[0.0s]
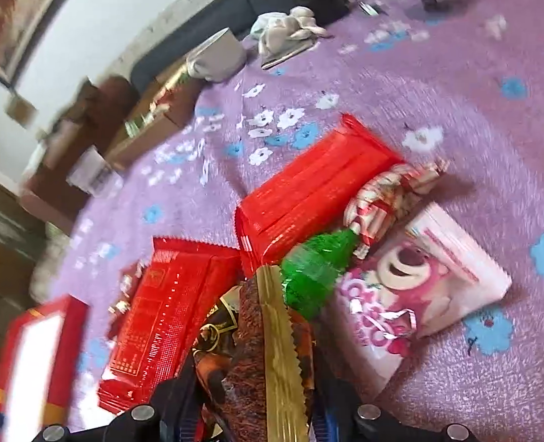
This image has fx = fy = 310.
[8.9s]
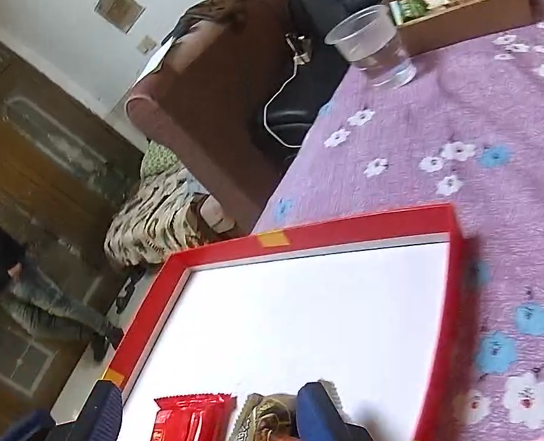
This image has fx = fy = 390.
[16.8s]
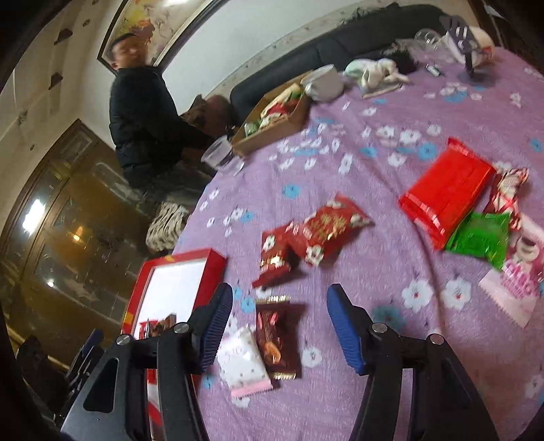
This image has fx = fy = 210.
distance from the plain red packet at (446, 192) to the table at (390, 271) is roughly 8.3 cm
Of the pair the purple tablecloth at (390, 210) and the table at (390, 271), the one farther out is the purple tablecloth.
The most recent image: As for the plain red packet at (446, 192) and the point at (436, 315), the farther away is the plain red packet at (446, 192).
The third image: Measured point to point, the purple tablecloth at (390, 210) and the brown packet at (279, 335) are 14.6 cm apart.
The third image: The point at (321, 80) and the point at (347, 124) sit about 15.4 cm from each other.
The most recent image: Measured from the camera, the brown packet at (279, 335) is 16.0 cm away.
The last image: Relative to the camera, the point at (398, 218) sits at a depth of 15.9 cm.
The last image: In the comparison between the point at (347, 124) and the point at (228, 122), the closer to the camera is the point at (347, 124).
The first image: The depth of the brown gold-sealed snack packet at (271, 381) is 7.9 cm.
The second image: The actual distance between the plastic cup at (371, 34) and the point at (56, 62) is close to 320.7 cm.
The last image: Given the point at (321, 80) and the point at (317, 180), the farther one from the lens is the point at (321, 80).
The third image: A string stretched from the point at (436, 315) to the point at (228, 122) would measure 177.4 cm.
